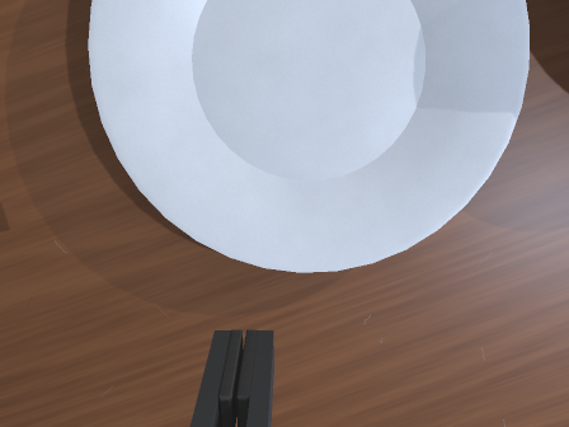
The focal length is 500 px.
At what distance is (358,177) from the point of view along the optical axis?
0.231 meters

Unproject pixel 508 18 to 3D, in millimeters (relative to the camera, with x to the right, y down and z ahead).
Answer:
(96, -83, 211)

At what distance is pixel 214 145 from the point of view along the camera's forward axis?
22.9 cm

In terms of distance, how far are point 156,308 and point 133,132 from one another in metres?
0.086

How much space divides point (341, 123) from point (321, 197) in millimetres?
35

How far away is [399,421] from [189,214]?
0.149 meters

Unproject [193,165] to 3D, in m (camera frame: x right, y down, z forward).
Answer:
(-0.041, -0.022, 0.225)

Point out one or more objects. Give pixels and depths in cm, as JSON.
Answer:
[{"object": "plate", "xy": [309, 106], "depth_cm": 22.9}]

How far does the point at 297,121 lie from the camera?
23.0 centimetres

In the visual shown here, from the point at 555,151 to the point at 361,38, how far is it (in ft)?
0.353

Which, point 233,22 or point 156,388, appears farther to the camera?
point 156,388

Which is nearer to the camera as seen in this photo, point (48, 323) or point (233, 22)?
point (233, 22)

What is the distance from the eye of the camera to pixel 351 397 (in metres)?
0.249

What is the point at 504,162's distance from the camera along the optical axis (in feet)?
0.772

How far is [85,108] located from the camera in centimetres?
23.4

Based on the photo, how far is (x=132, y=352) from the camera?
0.810 ft

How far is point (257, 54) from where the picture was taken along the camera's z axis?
0.226 meters
